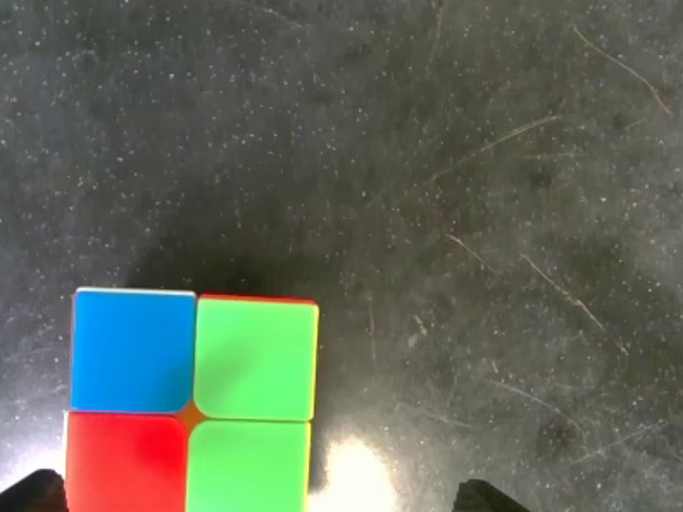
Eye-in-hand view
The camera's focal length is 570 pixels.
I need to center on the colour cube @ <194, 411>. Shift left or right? left
